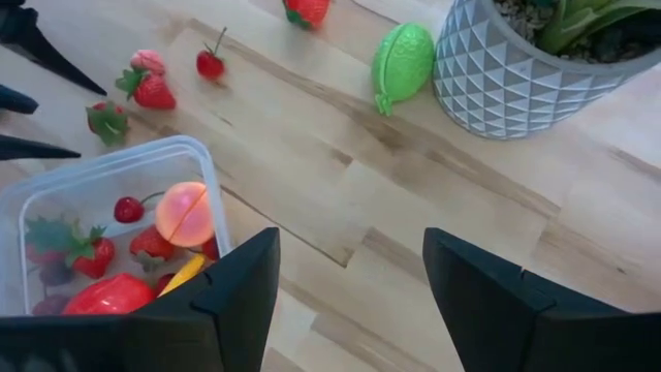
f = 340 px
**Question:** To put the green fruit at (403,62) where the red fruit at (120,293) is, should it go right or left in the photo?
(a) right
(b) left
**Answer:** b

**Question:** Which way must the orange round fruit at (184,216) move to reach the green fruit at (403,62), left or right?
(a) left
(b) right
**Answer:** b

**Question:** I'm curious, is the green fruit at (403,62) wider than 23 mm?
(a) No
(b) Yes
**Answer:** b

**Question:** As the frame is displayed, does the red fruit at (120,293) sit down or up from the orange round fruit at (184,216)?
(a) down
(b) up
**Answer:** a

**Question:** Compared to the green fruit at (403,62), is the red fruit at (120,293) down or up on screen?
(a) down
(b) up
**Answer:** a

